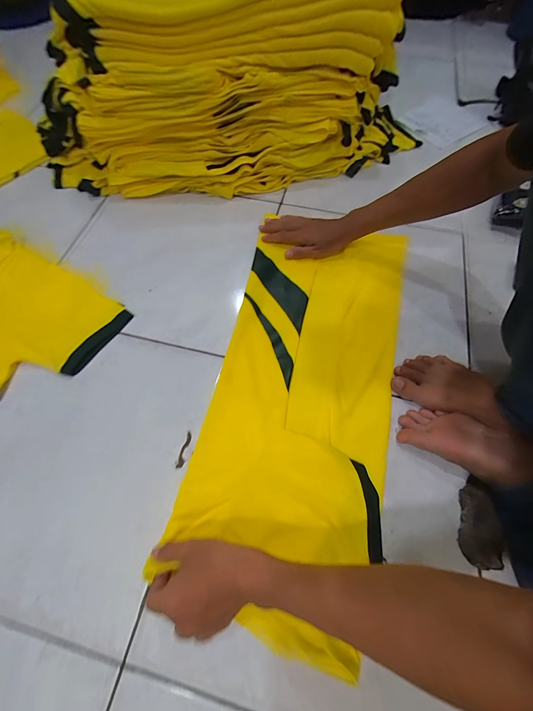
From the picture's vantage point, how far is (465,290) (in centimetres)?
54.9

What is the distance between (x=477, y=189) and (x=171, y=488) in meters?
0.604

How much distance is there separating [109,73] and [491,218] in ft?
2.559

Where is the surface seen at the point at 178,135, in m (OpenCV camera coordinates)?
(-0.173, -0.434, 0.571)

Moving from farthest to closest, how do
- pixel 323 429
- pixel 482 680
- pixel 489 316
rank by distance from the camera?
pixel 489 316 → pixel 323 429 → pixel 482 680

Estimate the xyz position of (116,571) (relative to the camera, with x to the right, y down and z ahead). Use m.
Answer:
(-0.196, 0.282, 0.375)

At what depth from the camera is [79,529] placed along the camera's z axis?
0.397 m

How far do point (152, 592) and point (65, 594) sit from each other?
14.0 centimetres

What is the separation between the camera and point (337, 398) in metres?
0.461

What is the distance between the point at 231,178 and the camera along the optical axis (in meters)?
0.624

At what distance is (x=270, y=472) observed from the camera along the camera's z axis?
0.405m

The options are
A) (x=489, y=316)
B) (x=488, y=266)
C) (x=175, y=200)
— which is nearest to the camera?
(x=489, y=316)

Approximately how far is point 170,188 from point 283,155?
10.23 inches

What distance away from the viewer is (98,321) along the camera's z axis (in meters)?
0.520

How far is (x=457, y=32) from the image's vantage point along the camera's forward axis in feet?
2.911

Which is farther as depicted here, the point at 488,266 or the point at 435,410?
the point at 488,266

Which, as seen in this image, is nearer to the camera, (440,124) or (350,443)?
(350,443)

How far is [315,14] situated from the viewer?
449 mm

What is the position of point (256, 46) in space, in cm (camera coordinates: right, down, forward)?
(-1.5, -49.8, 46.6)

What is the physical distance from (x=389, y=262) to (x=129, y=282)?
0.519 metres

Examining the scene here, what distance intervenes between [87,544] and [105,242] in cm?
53.6

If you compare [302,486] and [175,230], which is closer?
[302,486]

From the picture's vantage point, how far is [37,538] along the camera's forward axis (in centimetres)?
38.7
